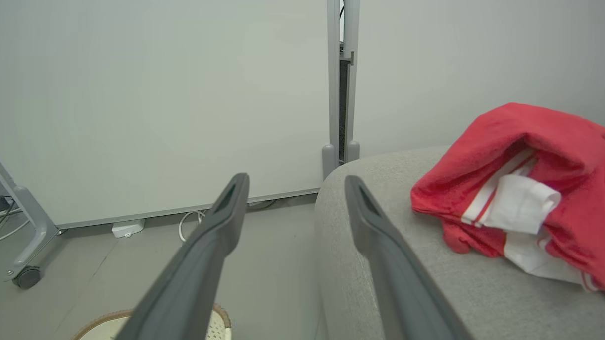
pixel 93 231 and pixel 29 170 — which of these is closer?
pixel 29 170

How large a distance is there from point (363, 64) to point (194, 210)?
689mm

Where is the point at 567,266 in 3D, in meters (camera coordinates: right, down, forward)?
(0.236, 0.086, 0.204)

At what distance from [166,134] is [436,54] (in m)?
0.767

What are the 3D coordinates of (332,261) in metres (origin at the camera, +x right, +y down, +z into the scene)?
(0.041, 0.128, 0.340)

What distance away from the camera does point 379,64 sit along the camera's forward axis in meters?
0.649

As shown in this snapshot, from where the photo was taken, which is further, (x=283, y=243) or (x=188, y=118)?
(x=283, y=243)

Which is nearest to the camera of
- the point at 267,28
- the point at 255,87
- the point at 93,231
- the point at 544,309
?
the point at 544,309

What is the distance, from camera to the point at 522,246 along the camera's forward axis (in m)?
0.224

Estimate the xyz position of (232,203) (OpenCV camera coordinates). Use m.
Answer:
(-0.027, 0.013, 0.092)

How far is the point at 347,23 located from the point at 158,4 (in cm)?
43.2

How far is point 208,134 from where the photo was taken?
2.238 feet

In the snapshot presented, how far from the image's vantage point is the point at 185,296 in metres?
0.060

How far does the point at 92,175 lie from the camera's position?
0.691 m

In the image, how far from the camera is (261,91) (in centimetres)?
64.3

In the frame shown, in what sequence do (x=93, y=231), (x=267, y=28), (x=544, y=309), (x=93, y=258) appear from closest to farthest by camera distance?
1. (x=544, y=309)
2. (x=267, y=28)
3. (x=93, y=258)
4. (x=93, y=231)

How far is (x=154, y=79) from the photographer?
0.589m

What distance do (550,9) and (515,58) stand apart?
0.140 meters

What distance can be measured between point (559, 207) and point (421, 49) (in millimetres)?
570

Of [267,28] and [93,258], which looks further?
[93,258]

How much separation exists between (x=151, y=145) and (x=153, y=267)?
1.165 ft

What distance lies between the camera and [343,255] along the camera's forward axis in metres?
0.314

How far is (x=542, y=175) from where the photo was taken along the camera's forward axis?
0.213m
